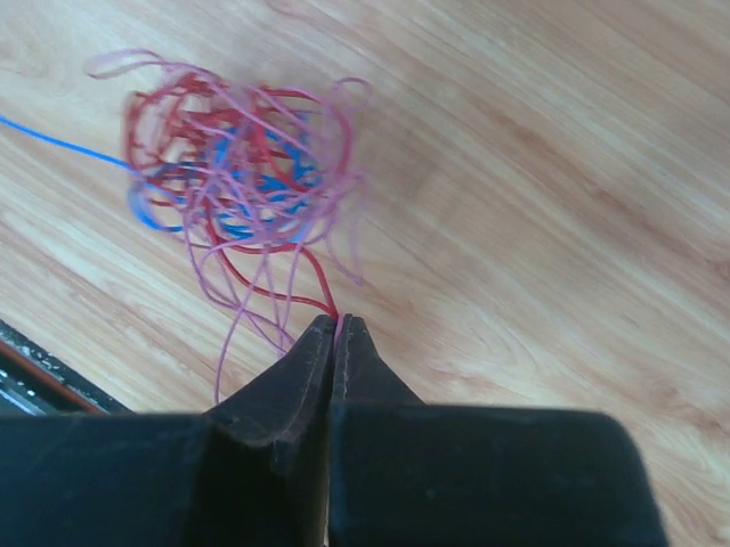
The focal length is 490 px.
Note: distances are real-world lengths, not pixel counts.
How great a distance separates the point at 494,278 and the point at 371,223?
0.058 meters

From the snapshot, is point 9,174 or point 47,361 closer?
point 9,174

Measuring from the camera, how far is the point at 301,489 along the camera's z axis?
0.233ft

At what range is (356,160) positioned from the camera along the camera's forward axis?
0.209 metres

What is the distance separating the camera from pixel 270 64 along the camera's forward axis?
20.3 centimetres

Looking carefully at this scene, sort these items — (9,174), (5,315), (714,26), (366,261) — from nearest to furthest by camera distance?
(714,26), (366,261), (9,174), (5,315)

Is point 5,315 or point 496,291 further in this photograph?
point 5,315

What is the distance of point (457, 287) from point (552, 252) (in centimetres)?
4.2

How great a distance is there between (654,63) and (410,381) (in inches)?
6.48

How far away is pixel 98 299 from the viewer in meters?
0.276

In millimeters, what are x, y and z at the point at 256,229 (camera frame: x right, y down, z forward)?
(-46, -18, 204)

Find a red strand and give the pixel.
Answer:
(299,299)

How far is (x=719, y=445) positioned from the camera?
8.42 inches

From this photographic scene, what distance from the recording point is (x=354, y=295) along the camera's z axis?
9.17 inches

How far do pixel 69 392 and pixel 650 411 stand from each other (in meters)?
0.337

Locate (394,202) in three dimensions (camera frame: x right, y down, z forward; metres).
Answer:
(0.012, -0.031, 0.212)

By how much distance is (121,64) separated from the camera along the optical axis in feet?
0.722

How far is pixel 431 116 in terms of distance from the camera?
0.195m
